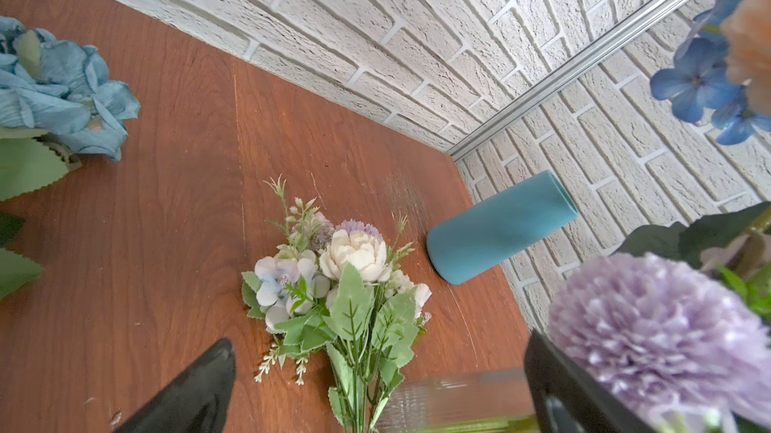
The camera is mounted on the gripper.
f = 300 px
the teal cylinder vase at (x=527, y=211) lateral displacement from the jaws (cm; use signs: + is right) = 20
forward gap from the jaw tips along the gripper's pointing direction to the white bloom at (x=358, y=250) (cm) = 12
the teal cylinder vase along-axis distance ahead of gripper (cm) = 28
